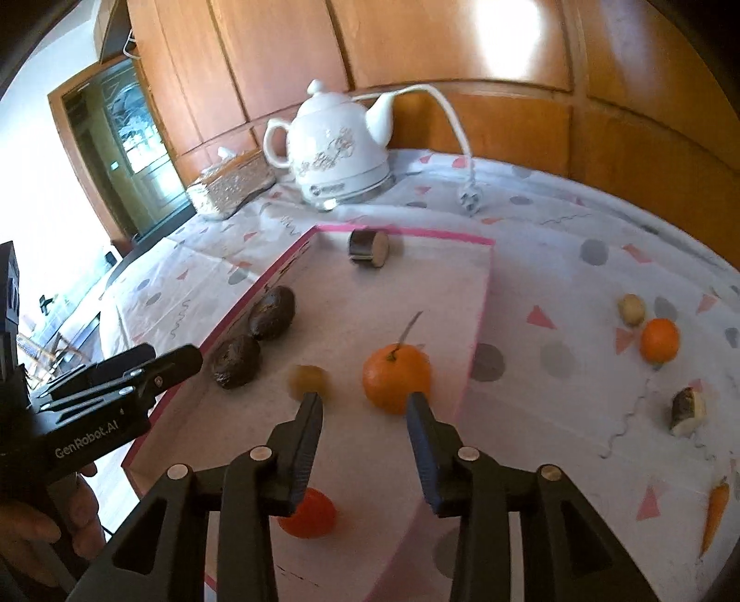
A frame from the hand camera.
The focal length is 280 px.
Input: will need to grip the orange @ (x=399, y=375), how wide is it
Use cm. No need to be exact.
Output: Approx. 4 centimetres.
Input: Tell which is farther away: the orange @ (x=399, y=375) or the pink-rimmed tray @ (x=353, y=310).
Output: The pink-rimmed tray.
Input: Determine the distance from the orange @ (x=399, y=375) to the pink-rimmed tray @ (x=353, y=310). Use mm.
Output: Approx. 97 millimetres.
